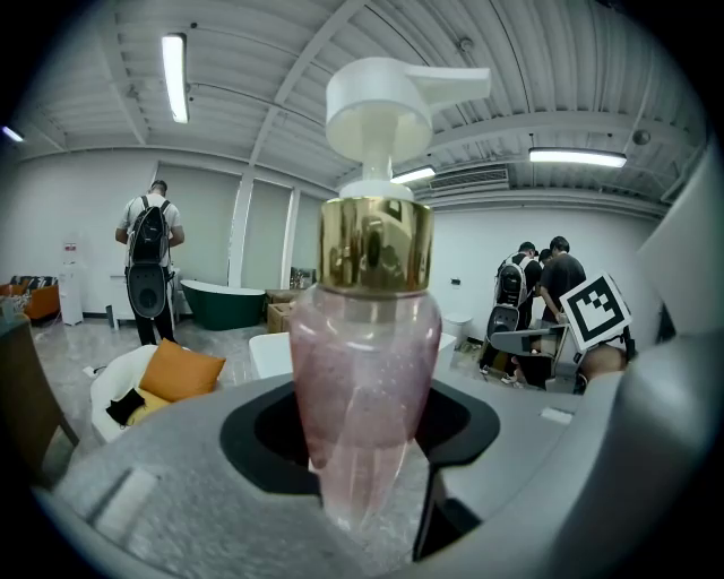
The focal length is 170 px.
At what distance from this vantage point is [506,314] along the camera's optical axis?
153.4 centimetres

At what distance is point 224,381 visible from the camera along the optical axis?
1.141 meters

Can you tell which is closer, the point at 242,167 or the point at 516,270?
the point at 516,270

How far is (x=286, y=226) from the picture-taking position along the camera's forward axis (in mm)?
3095

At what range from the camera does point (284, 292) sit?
271.2 centimetres

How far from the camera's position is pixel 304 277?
3.539 meters

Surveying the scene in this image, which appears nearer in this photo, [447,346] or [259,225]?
[447,346]

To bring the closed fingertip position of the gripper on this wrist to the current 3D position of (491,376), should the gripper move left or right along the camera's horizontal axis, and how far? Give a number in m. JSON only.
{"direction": "right", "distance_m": 1.572}

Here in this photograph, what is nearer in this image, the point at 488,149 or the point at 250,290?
the point at 488,149

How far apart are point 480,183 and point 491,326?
2145mm

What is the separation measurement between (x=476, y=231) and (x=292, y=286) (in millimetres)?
3764

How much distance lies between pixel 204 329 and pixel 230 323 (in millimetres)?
410

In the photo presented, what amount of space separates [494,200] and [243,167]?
4.279 m

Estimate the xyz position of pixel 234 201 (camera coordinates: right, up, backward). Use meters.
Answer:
(-2.185, 1.475, -2.392)

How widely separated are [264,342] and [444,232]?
11.689 ft

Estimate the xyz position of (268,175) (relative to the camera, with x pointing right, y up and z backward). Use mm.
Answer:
(-1694, 2042, -2599)

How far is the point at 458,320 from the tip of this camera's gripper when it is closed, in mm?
2857

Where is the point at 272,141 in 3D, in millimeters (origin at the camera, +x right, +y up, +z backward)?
(-1350, 2206, -1962)

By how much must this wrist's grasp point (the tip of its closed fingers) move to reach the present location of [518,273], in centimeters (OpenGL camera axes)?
(161.9, 19.6, -129.1)

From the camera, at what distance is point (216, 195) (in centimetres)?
216.5

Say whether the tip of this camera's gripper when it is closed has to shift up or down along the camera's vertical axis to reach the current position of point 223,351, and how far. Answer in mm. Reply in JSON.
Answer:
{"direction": "down", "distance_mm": 679}

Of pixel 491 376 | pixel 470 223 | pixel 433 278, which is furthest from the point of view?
pixel 433 278

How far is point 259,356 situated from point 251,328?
191.4 cm

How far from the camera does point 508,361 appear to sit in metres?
1.526

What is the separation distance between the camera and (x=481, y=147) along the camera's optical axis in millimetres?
1596

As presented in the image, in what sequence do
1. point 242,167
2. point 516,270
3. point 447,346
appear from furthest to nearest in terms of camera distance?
point 242,167 > point 516,270 > point 447,346

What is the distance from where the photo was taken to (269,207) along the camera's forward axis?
2825 millimetres
